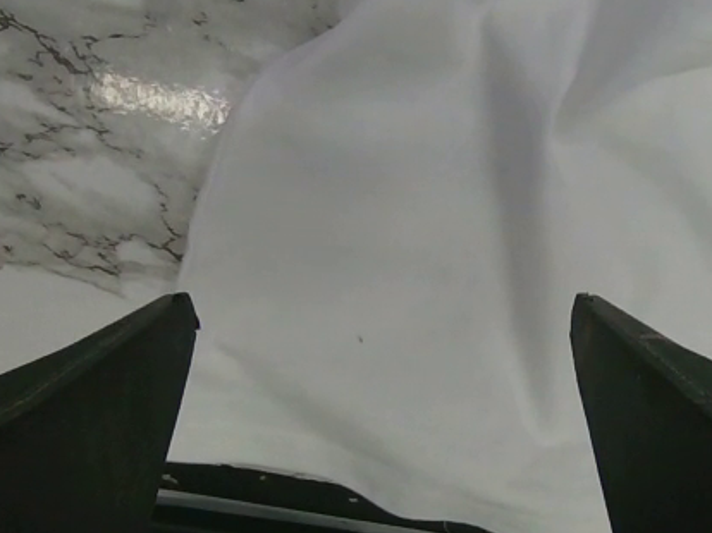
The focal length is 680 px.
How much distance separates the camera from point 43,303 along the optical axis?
0.256m

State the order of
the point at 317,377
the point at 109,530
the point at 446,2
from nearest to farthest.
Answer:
1. the point at 109,530
2. the point at 446,2
3. the point at 317,377

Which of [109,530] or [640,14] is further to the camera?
[640,14]

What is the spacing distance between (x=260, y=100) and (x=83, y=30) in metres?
0.058

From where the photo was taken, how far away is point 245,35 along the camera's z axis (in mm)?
212

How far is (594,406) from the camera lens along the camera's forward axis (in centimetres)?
13.4

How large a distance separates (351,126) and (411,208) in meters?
0.037

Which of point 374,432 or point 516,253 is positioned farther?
point 374,432

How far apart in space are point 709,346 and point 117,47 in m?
0.248

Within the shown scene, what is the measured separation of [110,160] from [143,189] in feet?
0.046

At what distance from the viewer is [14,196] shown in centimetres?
23.7

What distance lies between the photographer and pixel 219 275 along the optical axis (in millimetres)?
251

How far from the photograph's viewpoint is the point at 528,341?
0.264 meters

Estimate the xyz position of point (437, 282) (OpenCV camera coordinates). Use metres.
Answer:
(0.031, 0.006, 0.252)

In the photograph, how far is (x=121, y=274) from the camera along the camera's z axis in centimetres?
25.1

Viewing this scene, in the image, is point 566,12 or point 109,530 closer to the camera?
point 109,530

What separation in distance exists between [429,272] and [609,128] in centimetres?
8.2

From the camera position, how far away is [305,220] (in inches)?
9.49

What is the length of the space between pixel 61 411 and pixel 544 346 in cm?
20.4

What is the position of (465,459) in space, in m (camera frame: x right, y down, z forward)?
(0.047, 0.083, 0.291)

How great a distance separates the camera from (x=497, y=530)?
1.023 feet

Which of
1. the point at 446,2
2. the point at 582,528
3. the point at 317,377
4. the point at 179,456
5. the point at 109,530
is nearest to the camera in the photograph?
the point at 109,530

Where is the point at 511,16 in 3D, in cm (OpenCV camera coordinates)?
(5.0, -8.1, 20.9)
